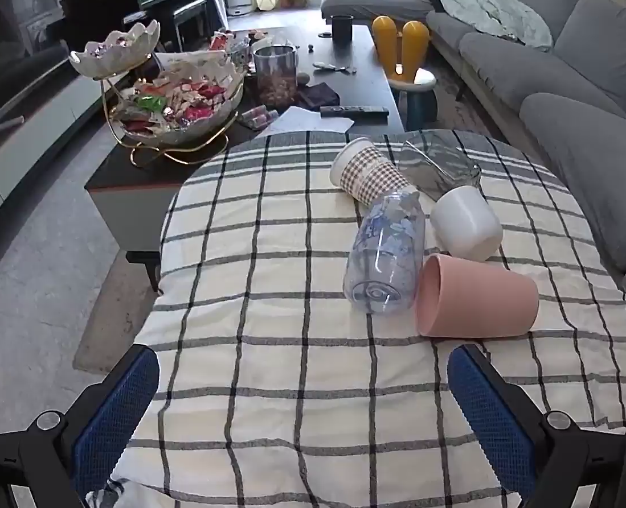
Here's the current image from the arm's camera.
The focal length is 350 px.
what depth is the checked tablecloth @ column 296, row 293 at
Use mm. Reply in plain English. In camera coordinates, the checked tablecloth @ column 296, row 293 has a depth of 353 mm.
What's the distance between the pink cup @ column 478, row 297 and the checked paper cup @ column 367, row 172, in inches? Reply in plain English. The actual distance between the pink cup @ column 478, row 297 and the checked paper cup @ column 367, row 172 is close to 7.5 in.
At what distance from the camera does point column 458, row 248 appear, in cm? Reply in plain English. The distance from the camera to point column 458, row 248 is 33.9 cm.
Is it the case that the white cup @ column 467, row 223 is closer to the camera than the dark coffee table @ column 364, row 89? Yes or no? Yes
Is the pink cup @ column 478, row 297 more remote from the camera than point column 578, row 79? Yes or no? No
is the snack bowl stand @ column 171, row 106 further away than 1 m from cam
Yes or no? No
